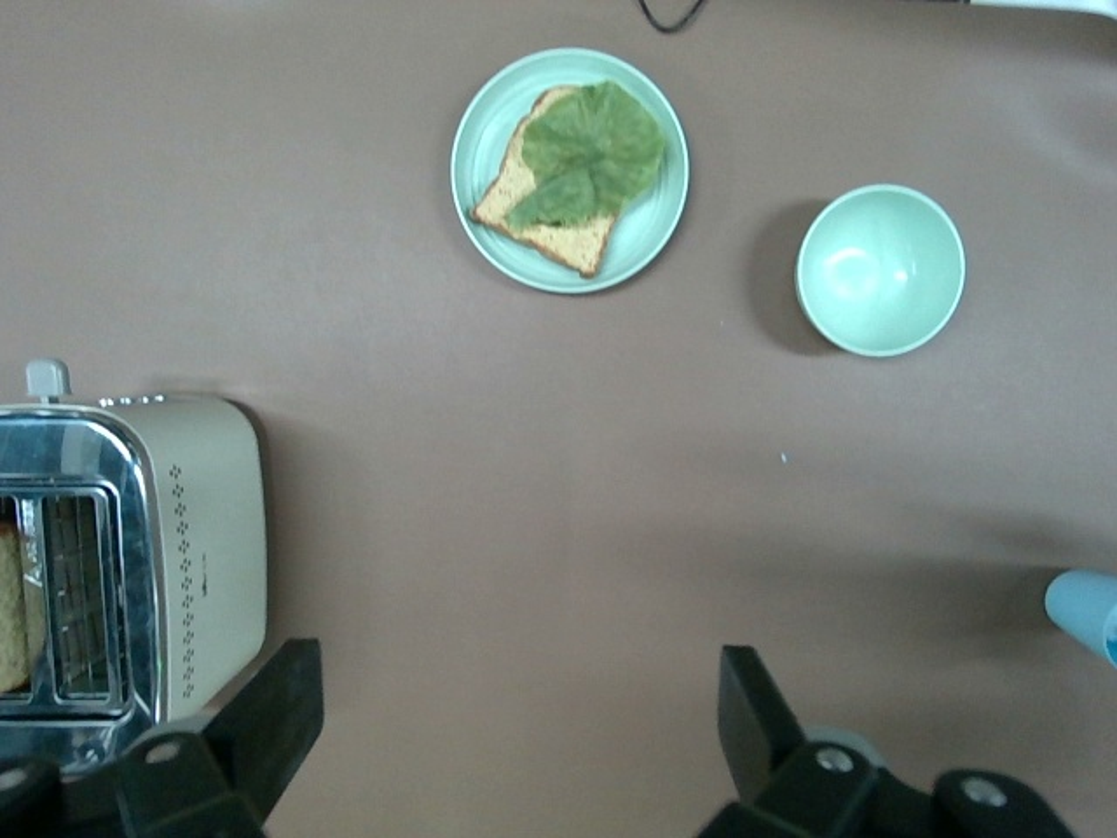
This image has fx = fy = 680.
If this photo were flipped top to bottom, which half would the toaster appear in, right or left?
Options: right | left
-> left
In a selfie-style mirrored version of this photo, is the toaster on the left side?
Options: no | yes
-> no
If this photo were printed mirror-reversed across a two-page spread, which page would the green bowl near (882, 257) be on, left or right?
Options: right | left
-> left
